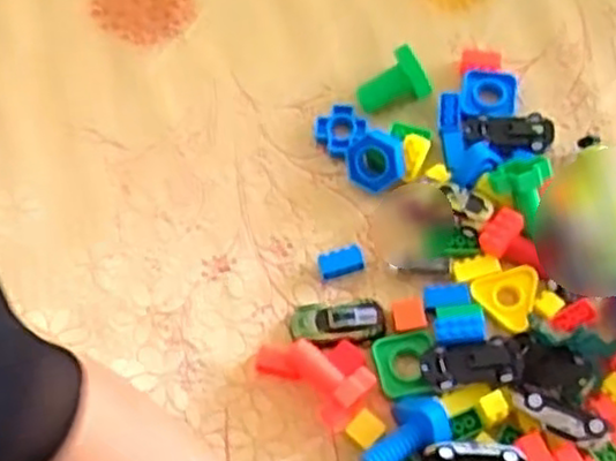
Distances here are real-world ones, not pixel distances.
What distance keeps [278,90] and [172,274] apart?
6.91 inches

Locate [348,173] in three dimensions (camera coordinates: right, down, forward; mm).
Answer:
(31, -44, 627)

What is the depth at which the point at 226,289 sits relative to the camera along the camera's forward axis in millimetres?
594

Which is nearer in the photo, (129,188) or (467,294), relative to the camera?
(467,294)

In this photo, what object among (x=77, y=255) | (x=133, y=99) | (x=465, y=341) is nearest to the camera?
(x=465, y=341)

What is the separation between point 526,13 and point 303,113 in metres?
0.209

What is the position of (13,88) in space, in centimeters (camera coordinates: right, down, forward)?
(-24.1, -11.7, 67.5)

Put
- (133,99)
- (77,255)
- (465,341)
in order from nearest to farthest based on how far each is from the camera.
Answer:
1. (465,341)
2. (77,255)
3. (133,99)

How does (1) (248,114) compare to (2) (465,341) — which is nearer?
(2) (465,341)

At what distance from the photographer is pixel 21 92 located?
67.4 cm

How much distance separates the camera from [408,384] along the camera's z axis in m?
0.548

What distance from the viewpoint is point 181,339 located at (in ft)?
1.908

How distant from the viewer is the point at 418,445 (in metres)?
0.509

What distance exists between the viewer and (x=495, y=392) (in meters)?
0.520

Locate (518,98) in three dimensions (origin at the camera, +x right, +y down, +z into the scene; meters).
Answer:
(0.167, -0.105, 0.646)

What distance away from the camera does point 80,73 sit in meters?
0.686

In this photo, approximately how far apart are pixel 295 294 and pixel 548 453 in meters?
0.205

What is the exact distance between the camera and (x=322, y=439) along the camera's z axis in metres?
0.543

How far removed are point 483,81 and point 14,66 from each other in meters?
0.388

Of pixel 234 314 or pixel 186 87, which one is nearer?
pixel 234 314

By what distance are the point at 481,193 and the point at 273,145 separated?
0.168 metres

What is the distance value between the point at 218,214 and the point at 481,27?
0.274 m

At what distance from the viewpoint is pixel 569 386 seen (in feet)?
1.688
